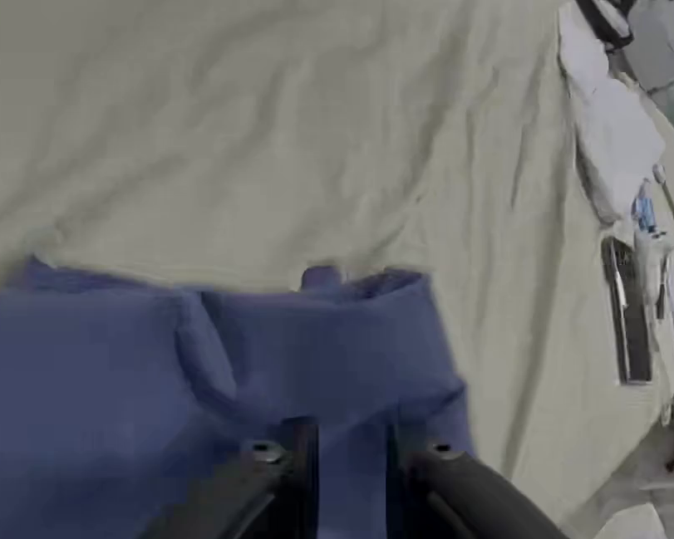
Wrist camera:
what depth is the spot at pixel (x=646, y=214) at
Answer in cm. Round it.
58 cm
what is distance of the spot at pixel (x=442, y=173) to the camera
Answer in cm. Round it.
30 cm
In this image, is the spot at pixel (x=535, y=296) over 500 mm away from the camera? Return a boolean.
False
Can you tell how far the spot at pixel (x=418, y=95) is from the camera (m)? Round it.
0.31 m
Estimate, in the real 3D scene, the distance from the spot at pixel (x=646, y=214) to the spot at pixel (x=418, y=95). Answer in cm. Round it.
47 cm
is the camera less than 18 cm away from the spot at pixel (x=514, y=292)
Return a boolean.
False
